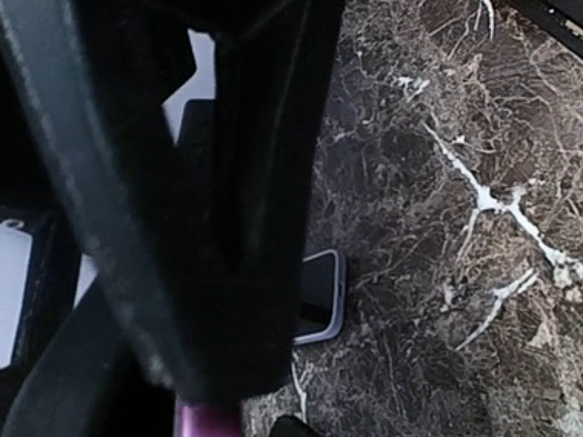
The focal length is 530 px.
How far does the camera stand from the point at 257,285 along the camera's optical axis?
6.0 cm

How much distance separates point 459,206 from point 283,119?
0.310 m

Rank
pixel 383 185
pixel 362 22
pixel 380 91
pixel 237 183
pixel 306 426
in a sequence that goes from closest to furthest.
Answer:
pixel 237 183
pixel 306 426
pixel 383 185
pixel 380 91
pixel 362 22

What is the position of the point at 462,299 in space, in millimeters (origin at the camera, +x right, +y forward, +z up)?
(111, 330, -52)

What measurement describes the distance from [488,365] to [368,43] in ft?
1.160

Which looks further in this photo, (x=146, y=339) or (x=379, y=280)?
(x=379, y=280)

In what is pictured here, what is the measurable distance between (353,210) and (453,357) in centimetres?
17.8

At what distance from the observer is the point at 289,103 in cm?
7.2

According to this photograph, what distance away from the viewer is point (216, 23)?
0.081 m

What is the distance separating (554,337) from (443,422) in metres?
0.087

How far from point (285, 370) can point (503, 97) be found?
0.341m

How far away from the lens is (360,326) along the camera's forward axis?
0.401m

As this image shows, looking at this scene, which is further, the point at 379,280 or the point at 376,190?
the point at 376,190

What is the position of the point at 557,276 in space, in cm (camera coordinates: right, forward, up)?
(15.2, 27.5, -3.4)

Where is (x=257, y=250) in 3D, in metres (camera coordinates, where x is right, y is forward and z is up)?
(-0.004, 0.062, -0.004)

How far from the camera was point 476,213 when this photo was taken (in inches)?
13.50

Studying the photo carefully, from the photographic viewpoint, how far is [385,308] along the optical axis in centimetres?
38.7

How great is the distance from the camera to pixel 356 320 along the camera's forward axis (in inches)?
16.03

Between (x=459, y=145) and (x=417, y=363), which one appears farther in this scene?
(x=459, y=145)

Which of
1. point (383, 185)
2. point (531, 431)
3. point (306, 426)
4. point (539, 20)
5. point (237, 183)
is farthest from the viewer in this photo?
point (383, 185)

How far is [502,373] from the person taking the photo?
28.4 cm

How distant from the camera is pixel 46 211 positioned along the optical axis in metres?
0.129

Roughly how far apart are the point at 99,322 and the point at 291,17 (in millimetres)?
54
